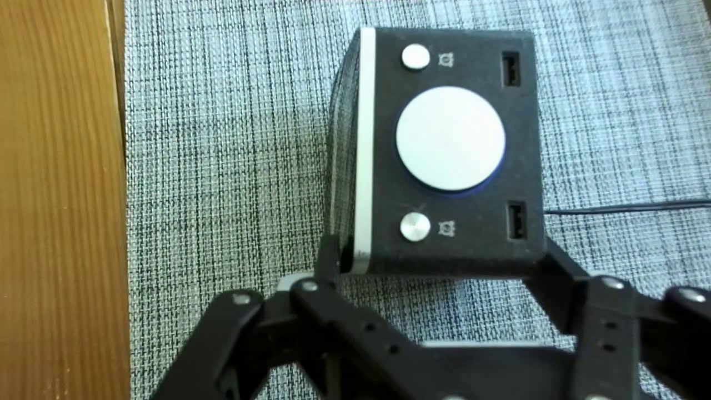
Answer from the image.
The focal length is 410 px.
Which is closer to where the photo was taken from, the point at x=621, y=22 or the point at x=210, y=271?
the point at x=210, y=271

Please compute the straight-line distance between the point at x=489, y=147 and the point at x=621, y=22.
172 millimeters

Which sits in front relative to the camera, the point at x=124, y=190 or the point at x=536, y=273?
the point at x=536, y=273

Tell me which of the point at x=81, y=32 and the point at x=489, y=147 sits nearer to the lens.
the point at x=489, y=147

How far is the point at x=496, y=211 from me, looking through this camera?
146 millimeters

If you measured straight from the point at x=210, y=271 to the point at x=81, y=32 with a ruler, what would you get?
156 millimeters

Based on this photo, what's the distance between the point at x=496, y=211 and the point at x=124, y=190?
185 millimeters

